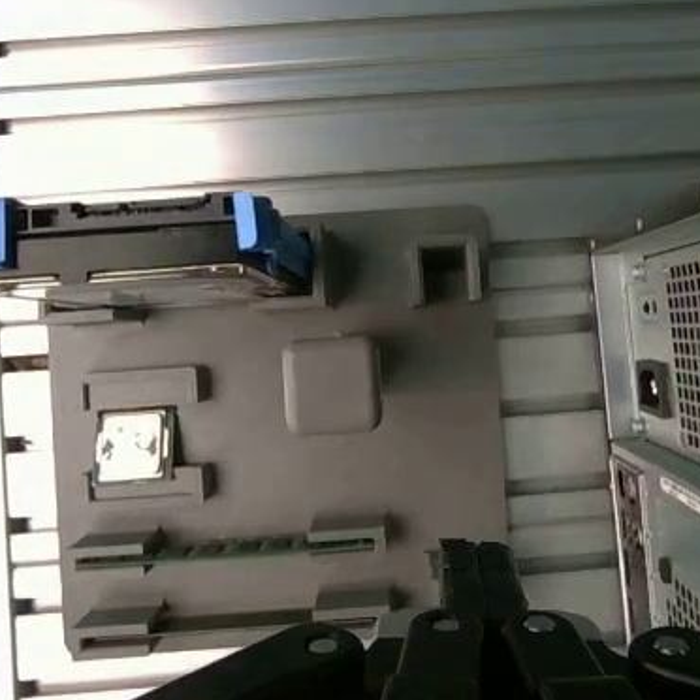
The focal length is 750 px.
### Would the processor chip go between two walls 18 mm apart?
no

### What distance separates the processor chip from the camera? No need to be exact.
approx. 351 mm

